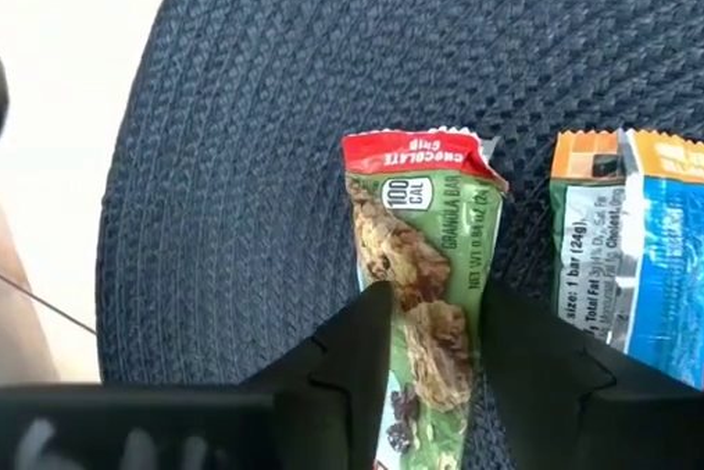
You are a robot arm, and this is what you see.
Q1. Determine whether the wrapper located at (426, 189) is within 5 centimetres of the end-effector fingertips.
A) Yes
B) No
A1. A) Yes

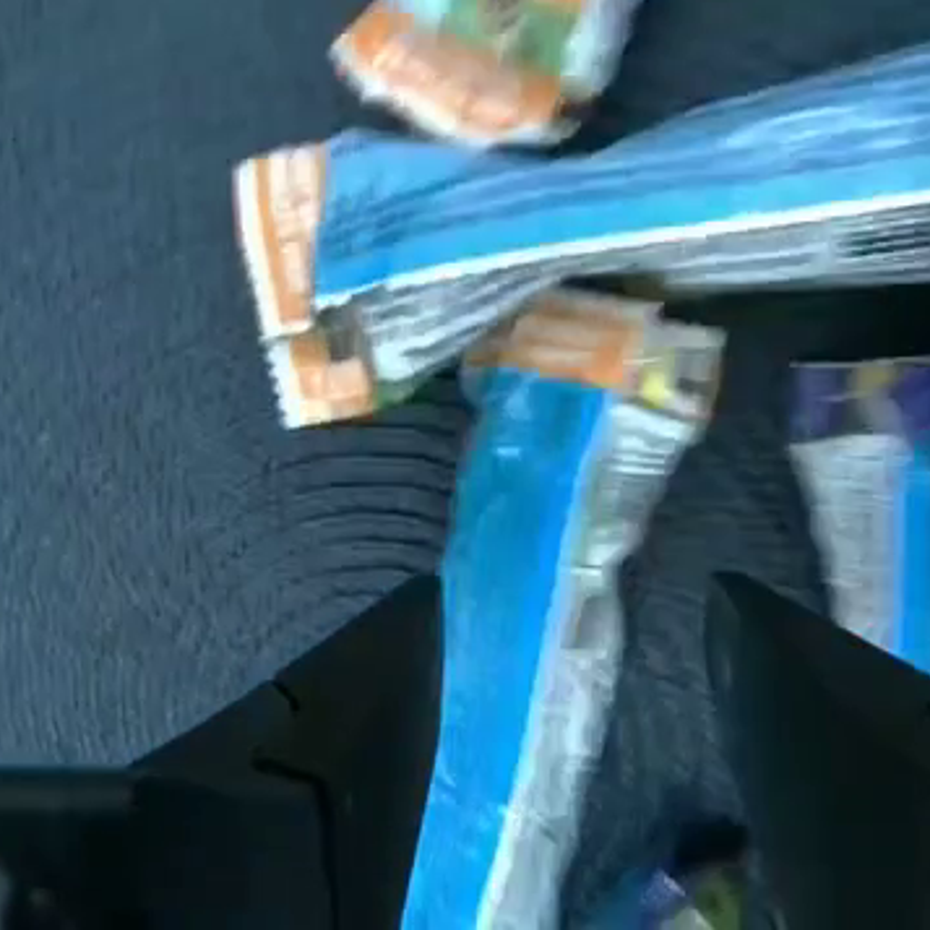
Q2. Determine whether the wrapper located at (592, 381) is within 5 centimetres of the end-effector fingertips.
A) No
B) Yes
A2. B) Yes

